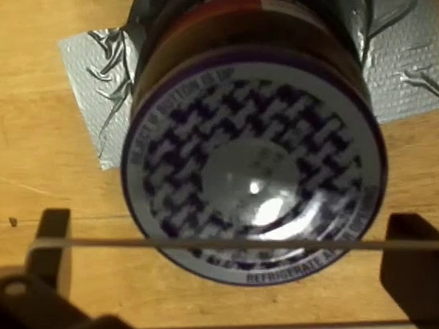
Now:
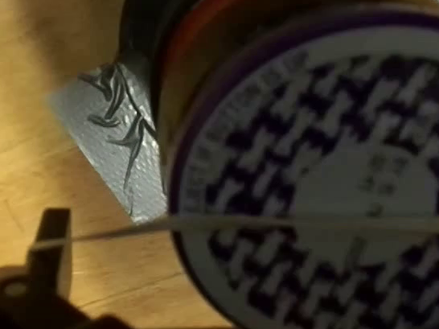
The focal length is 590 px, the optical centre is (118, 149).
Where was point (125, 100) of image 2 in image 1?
[121, 63]
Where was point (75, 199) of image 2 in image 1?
[58, 132]
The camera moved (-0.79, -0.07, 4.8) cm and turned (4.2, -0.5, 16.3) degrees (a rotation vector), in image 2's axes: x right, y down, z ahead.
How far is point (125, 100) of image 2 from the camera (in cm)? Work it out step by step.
In image 1: (121, 63)
Lens distortion: small
Corrected for the turn = (121, 63) rotated by (-4.2, 0.5, -16.3) degrees = (108, 108)
Disparity in x = 108 − 125 = -17 px
Pixels from centre = 108 − 118 = -10 px
Depth = (focal length × move right − pixels from centre × move ahead) / disparity = (590 × (-0.79) − (-10) × 4.8) / (-17) = (-466.1 − (-48)) / (-17) = -418.1 / (-17) = 24.6 cm
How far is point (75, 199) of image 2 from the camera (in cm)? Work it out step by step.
In image 1: (58, 132)
Lens distortion: small
Corrected for the turn = (58, 132) rotated by (-4.2, 0.5, -16.3) degrees = (67, 192)
Disparity in x = 67 − 75 = -8 px, too small to triangulate
Estimated depth ≈ 26.0 cm
